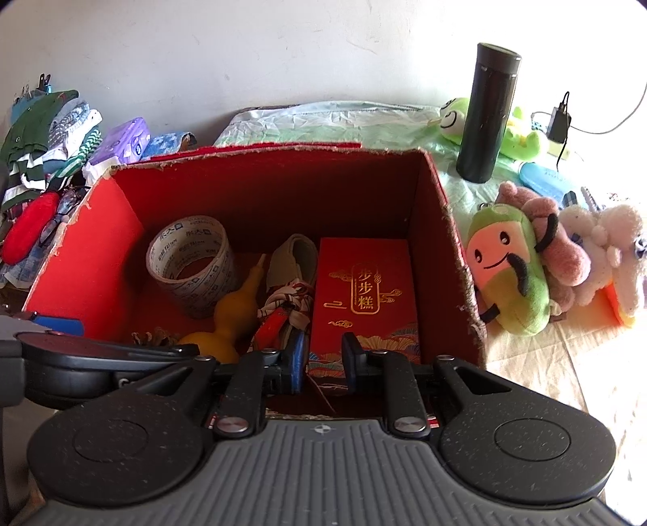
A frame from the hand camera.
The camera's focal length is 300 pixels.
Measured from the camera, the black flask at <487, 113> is 32.1 centimeters away.
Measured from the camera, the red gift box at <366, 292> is 24.1 centimeters away.
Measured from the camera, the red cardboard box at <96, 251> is 22.4 centimeters away.
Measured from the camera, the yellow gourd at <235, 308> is 24.4 centimeters away.
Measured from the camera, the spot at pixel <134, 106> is 58.0 centimeters away.
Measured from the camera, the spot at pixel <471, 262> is 27.4 centimeters away.
